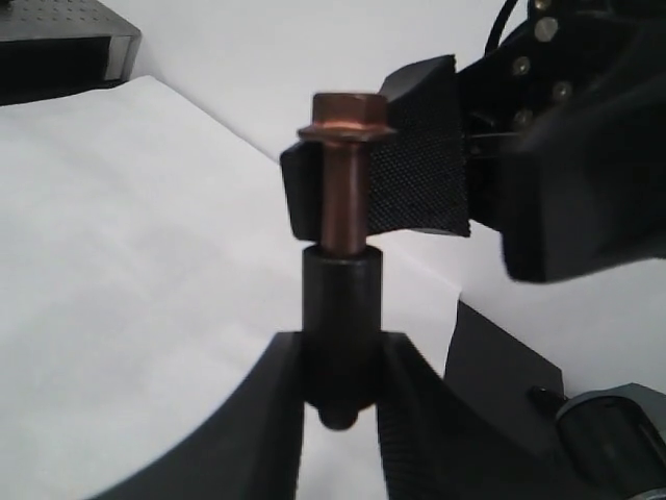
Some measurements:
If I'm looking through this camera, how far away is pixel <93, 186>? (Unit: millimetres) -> 564 mm
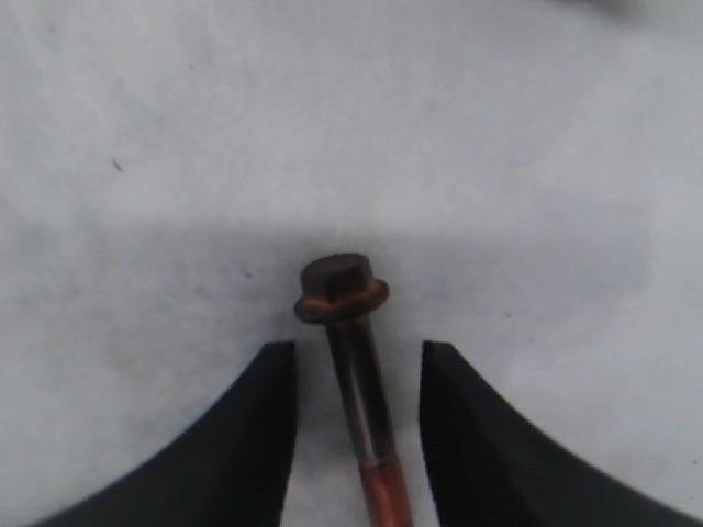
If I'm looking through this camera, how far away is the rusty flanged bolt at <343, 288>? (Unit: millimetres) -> 110 mm
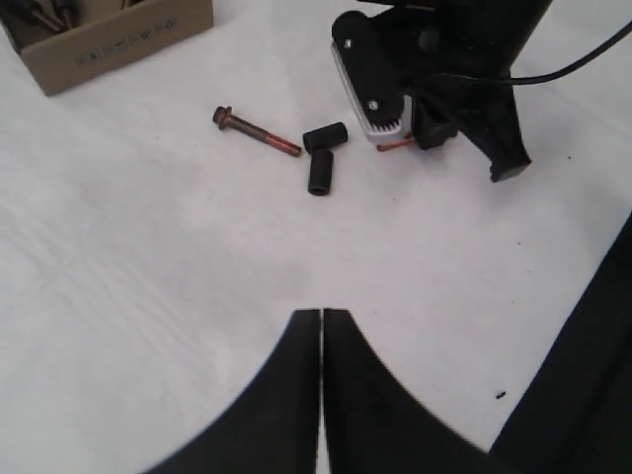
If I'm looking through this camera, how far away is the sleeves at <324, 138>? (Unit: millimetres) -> 383 mm
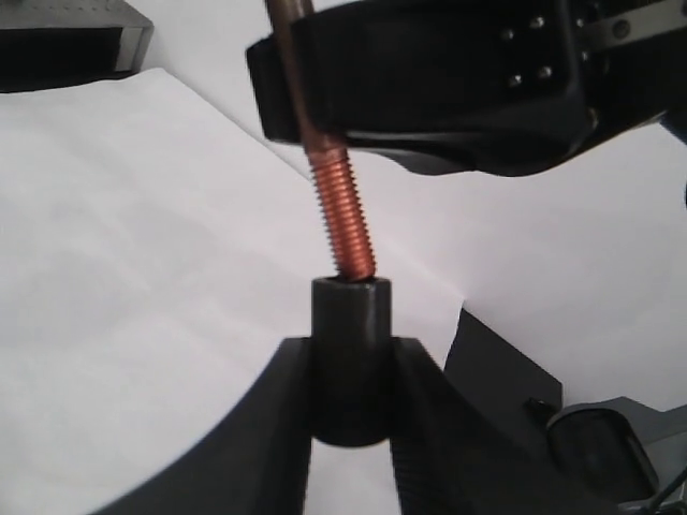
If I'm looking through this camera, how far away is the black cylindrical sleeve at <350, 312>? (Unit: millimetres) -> 108 mm
